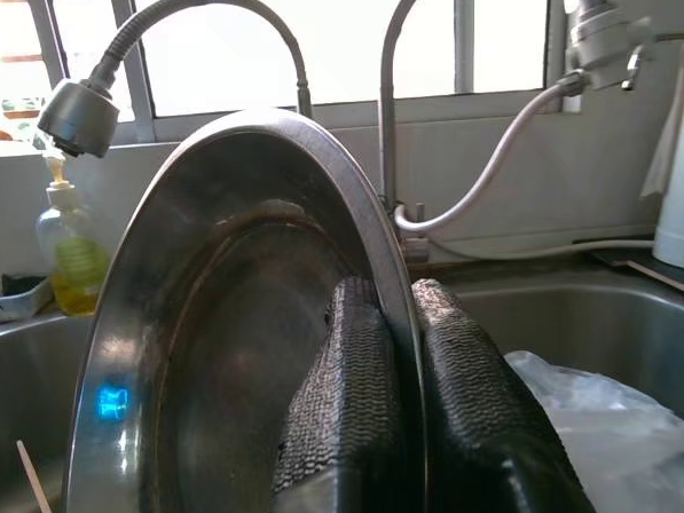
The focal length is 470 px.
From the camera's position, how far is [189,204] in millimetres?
184

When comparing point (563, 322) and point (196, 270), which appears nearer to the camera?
point (196, 270)

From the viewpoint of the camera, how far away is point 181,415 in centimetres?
20.0

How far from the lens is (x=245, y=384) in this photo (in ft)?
0.58

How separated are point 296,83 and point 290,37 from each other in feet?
0.13

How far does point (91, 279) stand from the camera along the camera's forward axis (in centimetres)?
56.1

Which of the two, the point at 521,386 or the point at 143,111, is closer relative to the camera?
the point at 521,386

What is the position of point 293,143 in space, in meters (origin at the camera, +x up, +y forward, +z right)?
(0.028, 0.117, -0.012)

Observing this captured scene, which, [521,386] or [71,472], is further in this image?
[71,472]

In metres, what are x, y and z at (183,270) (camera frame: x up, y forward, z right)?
(-0.006, 0.204, -0.069)

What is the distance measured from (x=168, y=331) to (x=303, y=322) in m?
0.09

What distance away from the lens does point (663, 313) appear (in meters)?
0.47

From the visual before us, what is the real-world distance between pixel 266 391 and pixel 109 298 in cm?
9.1

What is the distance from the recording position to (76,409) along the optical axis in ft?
0.66

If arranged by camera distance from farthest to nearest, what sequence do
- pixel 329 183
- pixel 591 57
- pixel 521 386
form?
1. pixel 591 57
2. pixel 329 183
3. pixel 521 386

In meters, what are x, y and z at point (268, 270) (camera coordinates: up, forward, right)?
(-0.005, 0.177, -0.028)

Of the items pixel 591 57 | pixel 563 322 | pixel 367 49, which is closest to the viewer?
pixel 591 57

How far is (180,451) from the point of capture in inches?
7.68

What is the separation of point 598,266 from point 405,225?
296 mm

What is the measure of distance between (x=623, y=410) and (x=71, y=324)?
0.58 m

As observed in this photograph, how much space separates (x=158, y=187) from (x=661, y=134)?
2.076 ft

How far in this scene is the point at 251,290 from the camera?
0.603 feet

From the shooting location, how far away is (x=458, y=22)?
2.015 feet
